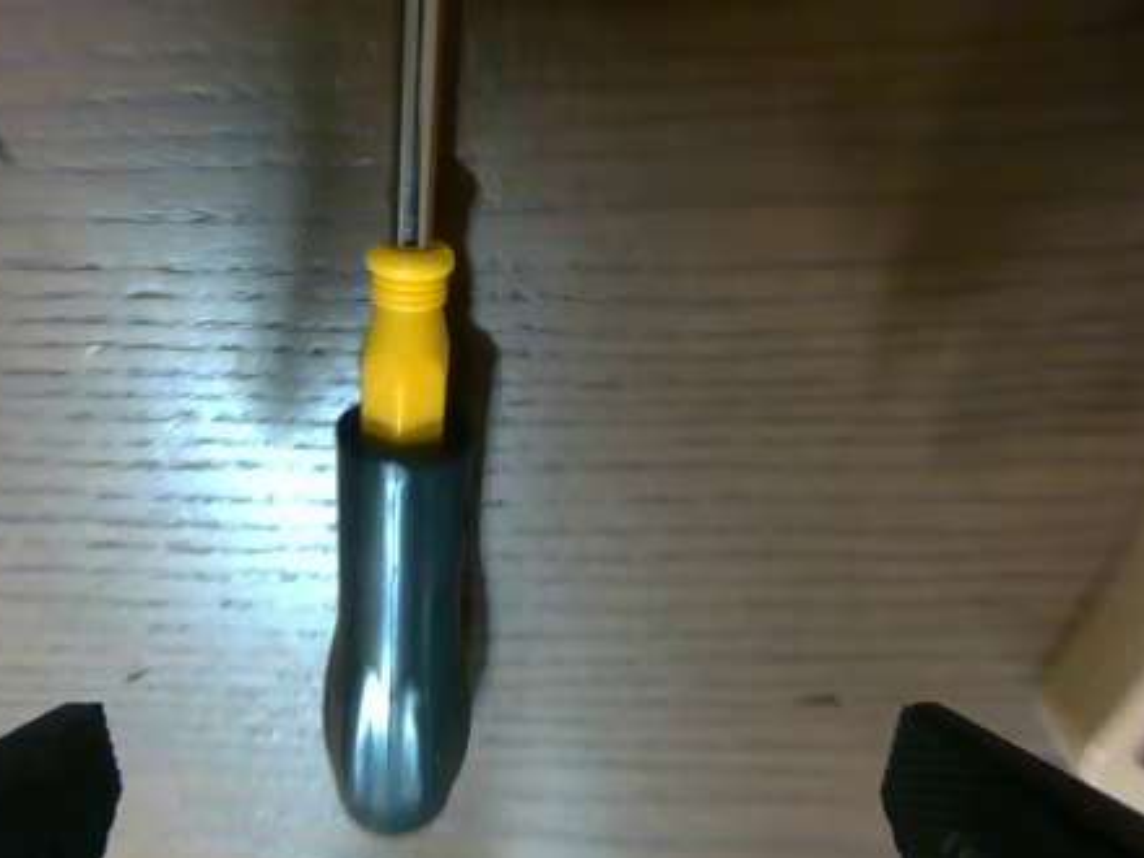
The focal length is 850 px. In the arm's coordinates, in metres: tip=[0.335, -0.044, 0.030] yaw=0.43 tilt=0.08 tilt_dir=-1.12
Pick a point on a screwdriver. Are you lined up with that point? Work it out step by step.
Screwdriver: at (393, 690)
Spot straight below the gripper: (494, 554)
Offset right in the picture: about -0.015 m
Offset up in the picture: about -0.013 m
Picture right, in the arm's axes = (cos(yaw), sin(yaw)) = (cos(0.43), sin(0.43)) = (0.909, 0.417)
Picture up, in the arm's axes = (-sin(yaw), cos(yaw)) = (-0.417, 0.909)
Move = offset right * picture right + offset up * picture up = -0.015 * (0.909, 0.417) + (-0.013) * (-0.417, 0.909) = (-0.008, -0.018) m
Goal = tip + move = (0.335, -0.044) + (-0.008, -0.018) = (0.327, -0.062) m
Length of the move = sqrt((-0.008)^2 + (-0.018)^2) = 0.01970 m
Lined up (within 0.02 m)? 0.01970 < 0.02, so yes
